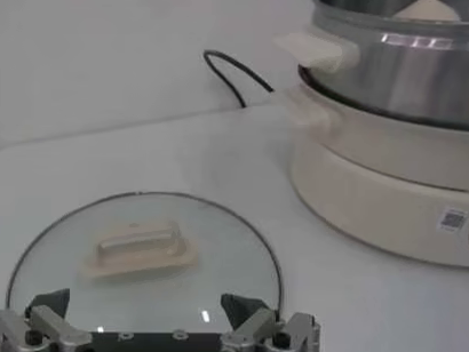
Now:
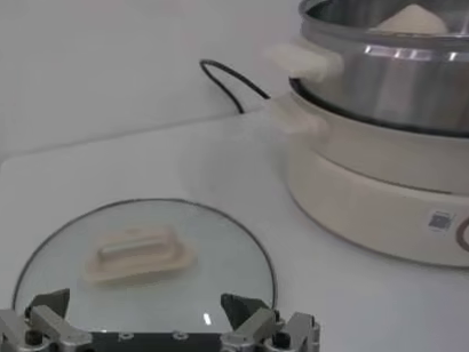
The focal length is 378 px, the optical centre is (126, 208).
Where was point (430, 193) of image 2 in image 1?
[445, 190]
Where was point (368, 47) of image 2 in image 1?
[385, 36]
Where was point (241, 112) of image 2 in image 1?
[243, 106]
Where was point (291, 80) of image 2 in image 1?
[300, 71]
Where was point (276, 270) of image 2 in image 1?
[281, 267]
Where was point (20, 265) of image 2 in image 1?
[14, 259]
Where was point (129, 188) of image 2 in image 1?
[129, 181]
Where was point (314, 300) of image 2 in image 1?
[320, 299]
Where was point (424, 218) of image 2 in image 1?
[437, 217]
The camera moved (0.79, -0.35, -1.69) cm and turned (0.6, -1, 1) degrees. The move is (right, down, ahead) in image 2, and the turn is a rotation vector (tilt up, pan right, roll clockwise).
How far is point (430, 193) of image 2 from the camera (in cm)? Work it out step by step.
Same point in image 1: (445, 190)
Lens distortion: small
Corrected for the turn = (445, 190) rotated by (-0.6, 1, -1) degrees = (456, 188)
Parallax in x = 456 − 430 = 26 px
Pixels from centre = 456 − 126 = 330 px
Depth = (focal length × move right − pixels from centre × move ahead) / parallax = (378 × 0.79 − 330 × (-1.69)) / 26 = (298.62 − (-557.7)) / 26 = 856.32 / 26 = 32.9 cm
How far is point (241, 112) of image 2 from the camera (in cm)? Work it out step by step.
Same point in image 1: (243, 106)
Lens distortion: small
Corrected for the turn = (243, 106) rotated by (-0.6, 1, -1) degrees = (248, 108)
Parallax in x = 248 − 241 = 7 px, too small to triangulate
Depth ≈ 70.6 cm
